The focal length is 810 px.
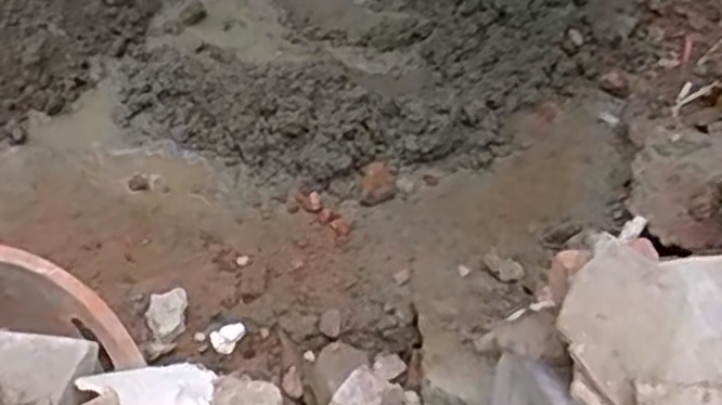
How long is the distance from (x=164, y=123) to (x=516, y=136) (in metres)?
0.535

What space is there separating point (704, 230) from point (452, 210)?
31.2 cm

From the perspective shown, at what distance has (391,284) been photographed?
41.94 inches

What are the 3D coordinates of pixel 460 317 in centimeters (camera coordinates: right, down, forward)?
(11.0, 13.1, 98.5)

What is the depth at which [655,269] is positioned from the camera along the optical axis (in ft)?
2.180

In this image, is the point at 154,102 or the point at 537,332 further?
the point at 154,102

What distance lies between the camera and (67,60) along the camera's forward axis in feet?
4.137

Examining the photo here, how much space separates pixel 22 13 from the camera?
1.240 metres

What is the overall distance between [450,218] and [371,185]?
0.118m

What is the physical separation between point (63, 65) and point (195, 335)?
1.768 ft

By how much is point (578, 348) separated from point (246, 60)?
0.900 meters

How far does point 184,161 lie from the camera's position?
1214 mm

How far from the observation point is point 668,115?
123.7cm

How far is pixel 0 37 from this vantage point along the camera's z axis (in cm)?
121.9

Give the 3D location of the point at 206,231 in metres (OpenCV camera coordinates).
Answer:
(-0.216, 0.040, 1.118)

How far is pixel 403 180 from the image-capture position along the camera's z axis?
121.0 cm

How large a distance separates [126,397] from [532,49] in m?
0.872

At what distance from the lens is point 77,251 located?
1076 mm

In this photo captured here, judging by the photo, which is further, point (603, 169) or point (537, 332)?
point (603, 169)

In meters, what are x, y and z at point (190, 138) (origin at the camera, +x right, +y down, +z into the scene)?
(-0.263, -0.099, 1.221)
